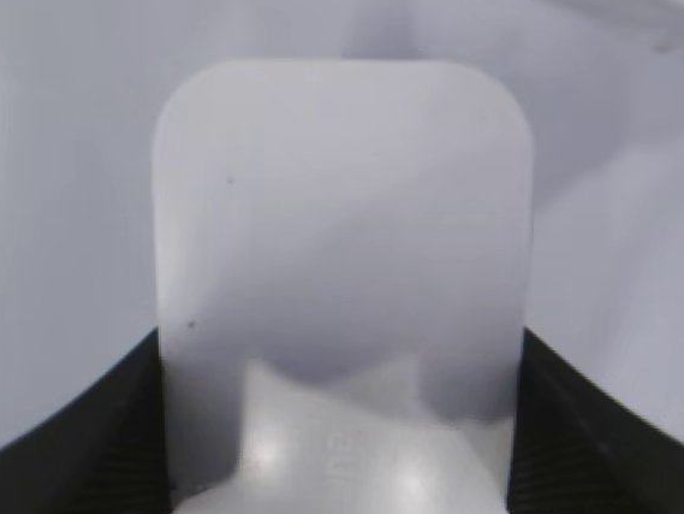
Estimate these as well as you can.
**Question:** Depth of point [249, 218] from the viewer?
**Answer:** Approximately 9.3 centimeters

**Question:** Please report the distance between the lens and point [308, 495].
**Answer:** Approximately 10.7 centimeters

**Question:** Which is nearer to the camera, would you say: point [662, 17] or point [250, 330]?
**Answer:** Point [250, 330]

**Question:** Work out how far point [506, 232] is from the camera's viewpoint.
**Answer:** Approximately 9.4 centimeters

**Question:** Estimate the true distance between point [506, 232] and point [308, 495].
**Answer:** Approximately 5.8 centimeters

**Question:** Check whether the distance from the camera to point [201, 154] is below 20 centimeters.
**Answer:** Yes

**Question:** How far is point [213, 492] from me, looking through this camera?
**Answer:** Approximately 10.6 centimeters

